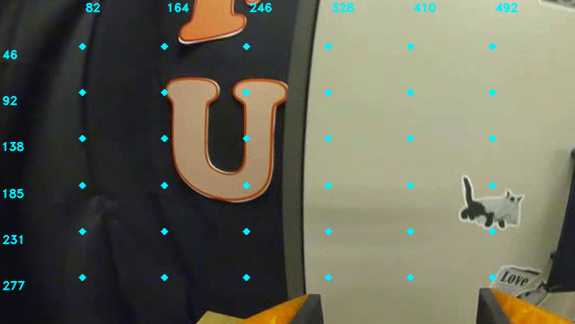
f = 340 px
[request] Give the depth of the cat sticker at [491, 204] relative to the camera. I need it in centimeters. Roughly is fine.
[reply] approx. 24 centimetres
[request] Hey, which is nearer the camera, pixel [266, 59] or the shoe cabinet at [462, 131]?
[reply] the shoe cabinet at [462, 131]
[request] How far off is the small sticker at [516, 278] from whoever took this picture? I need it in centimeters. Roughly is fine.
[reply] approx. 25 centimetres
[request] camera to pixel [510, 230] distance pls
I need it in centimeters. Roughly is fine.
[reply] approx. 24 centimetres
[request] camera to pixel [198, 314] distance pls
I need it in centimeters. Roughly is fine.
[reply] approx. 96 centimetres
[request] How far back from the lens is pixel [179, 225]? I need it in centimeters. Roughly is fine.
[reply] approx. 89 centimetres
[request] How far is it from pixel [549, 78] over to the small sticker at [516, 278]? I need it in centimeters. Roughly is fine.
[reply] approx. 22 centimetres
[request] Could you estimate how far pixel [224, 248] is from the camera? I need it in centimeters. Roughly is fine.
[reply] approx. 87 centimetres
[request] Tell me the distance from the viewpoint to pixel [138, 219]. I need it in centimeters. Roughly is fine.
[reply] approx. 90 centimetres
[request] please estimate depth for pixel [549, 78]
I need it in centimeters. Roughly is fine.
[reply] approx. 21 centimetres
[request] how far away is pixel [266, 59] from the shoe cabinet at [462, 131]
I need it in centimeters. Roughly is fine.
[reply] approx. 58 centimetres
